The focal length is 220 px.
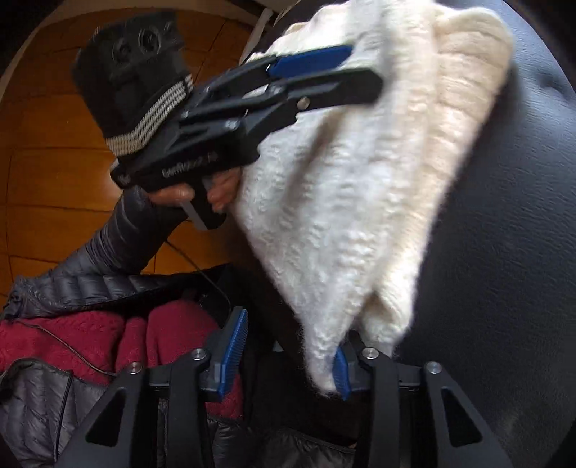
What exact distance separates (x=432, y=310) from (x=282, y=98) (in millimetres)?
117

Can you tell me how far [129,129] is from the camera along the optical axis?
7.6cm

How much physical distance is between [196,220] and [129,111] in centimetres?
12.5

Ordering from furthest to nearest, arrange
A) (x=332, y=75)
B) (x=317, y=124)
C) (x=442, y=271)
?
(x=317, y=124)
(x=442, y=271)
(x=332, y=75)

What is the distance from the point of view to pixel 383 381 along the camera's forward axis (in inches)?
2.37

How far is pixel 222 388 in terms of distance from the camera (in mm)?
61

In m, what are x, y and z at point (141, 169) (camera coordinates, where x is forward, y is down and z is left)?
(0.084, -0.039, 0.067)

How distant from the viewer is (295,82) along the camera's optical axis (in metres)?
0.070

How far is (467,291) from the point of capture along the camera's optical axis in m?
0.075

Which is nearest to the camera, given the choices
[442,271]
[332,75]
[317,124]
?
[332,75]

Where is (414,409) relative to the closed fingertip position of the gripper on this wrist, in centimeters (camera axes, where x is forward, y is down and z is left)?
(-7.4, 2.2, -4.8)

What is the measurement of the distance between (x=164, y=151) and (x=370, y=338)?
0.432 feet

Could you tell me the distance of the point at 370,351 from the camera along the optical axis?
0.077 m

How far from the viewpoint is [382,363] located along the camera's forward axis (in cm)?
6.9

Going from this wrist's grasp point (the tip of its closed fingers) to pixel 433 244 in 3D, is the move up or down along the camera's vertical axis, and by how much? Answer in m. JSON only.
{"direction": "up", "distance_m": 0.040}

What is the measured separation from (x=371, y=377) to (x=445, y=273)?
62 millimetres

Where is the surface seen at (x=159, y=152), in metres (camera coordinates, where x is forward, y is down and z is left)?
(0.082, -0.044, 0.056)

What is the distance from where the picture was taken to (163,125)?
93mm

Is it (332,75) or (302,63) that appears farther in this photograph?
(302,63)

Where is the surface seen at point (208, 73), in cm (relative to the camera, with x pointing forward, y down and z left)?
(102.1, -114.0, 47.7)

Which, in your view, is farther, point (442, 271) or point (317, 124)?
point (317, 124)

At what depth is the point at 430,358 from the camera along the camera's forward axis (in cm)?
8.5

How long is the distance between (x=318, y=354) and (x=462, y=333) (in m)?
0.072

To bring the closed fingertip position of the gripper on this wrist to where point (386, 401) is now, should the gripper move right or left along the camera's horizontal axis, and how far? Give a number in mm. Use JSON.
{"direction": "right", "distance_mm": 31}

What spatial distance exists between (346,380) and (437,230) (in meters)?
0.082

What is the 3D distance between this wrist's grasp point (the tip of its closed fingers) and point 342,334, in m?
0.045

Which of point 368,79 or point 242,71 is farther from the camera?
point 242,71
